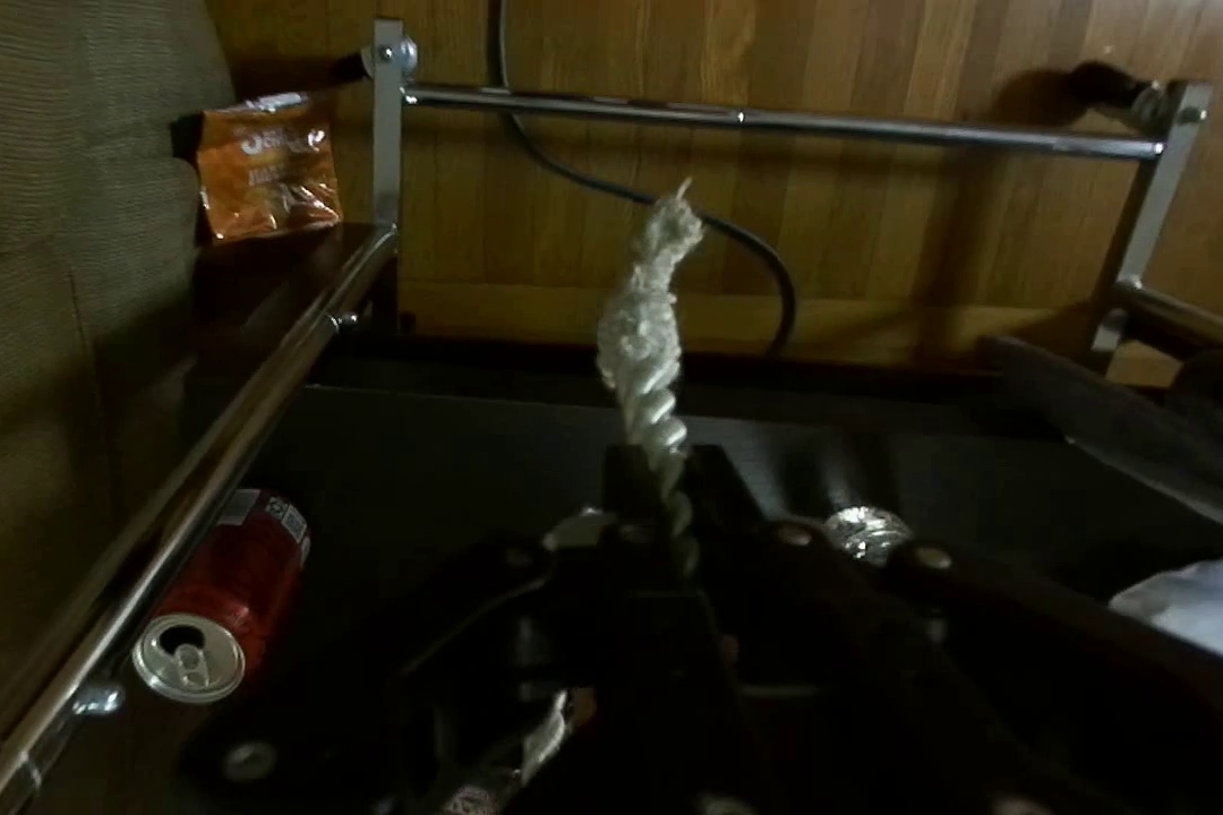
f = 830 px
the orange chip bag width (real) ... 130 mm
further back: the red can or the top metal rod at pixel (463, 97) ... The top metal rod
